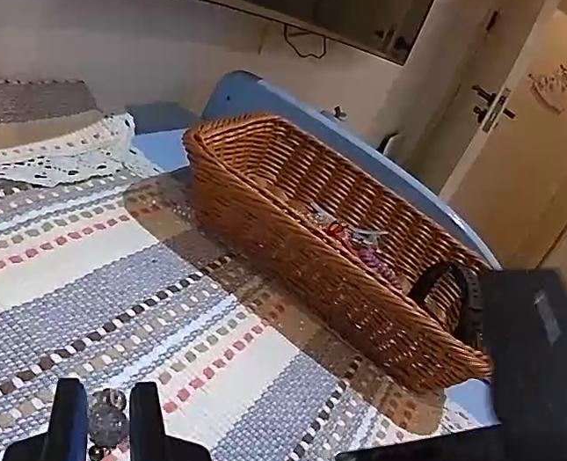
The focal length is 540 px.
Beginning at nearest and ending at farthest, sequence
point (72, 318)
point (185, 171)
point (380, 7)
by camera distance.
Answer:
point (72, 318), point (185, 171), point (380, 7)

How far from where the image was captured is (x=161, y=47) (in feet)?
1.770

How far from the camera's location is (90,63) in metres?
0.460

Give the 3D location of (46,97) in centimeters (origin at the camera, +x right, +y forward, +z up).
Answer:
(-18.9, 40.5, 11.3)

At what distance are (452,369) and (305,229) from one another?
13.9 cm

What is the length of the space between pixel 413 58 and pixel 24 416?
1.769 m

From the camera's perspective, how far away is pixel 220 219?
1.321 feet

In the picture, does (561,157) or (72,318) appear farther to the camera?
(561,157)

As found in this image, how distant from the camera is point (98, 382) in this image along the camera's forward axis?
24.5 cm

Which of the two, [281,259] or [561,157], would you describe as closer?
[281,259]

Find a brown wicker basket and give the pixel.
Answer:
(294, 191)

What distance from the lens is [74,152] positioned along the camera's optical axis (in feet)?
1.306

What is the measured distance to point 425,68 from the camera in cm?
202.7

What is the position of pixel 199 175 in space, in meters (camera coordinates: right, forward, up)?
(-0.060, 0.384, 0.039)

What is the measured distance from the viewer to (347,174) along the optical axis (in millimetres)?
519

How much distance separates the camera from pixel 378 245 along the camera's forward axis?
0.507 meters

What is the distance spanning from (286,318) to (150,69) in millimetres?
317

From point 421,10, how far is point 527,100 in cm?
292.3
